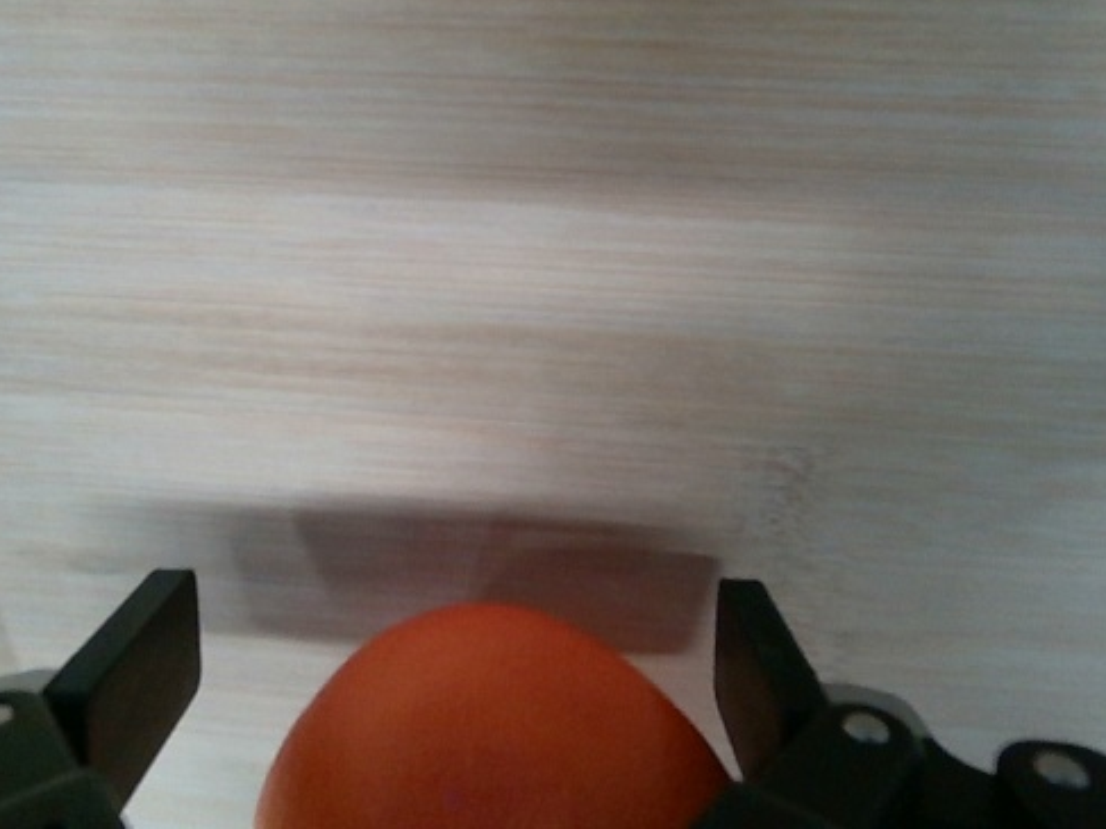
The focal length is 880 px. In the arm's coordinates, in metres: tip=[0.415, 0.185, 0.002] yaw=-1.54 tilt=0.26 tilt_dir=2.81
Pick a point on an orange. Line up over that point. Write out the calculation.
Orange: pixel (478, 716)
Spot straight below the gripper: (458, 626)
Offset right in the picture ≈ 0.008 m
Offset up in the picture ≈ 0.015 m, ignoring height (the point only appears below the landing spot because of the viewpoint)
Picture right, in the arm's axes = (cos(yaw), sin(yaw)) = (cos(-1.54), sin(-1.54)) = (0.031, -1.000)
Picture up, in the arm's axes = (-sin(yaw), cos(yaw)) = (1.000, 0.031)
Move = offset right · picture right + offset up · picture up = 0.008 · (0.031, -1.000) + 0.015 · (1.000, 0.031) = (0.015, -0.008) m
Goal = tip + move = (0.415, 0.185) + (0.015, -0.008) = (0.430, 0.177) m
Distance to move = √(0.015² + (-0.008)²) = 0.017 m
Already lined up (within 0.02 m)? 0.017 < 0.02, so yes
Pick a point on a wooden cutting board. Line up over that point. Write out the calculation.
Wooden cutting board: pixel (362, 282)
Spot straight below the gripper: (458, 626)
Offset right in the picture ≈ -0.011 m
Offset up in the picture ≈ 0.070 m
Picture right, in the arm's axes = (cos(yaw), sin(yaw)) = (cos(-1.54), sin(-1.54)) = (0.031, -1.000)
Picture up, in the arm's axes = (-sin(yaw), cos(yaw)) = (1.000, 0.031)
Move = offset right · picture right + offset up · picture up = -0.011 · (0.031, -1.000) + 0.070 · (1.000, 0.031) = (0.070, 0.013) m
Goal = tip + move = (0.415, 0.185) + (0.070, 0.013) = (0.485, 0.198) m
Distance to move = √(0.070² + 0.013²) = 0.071 m
Already lined up (within 0.02 m)? 0.071 ≥ 0.02, so no
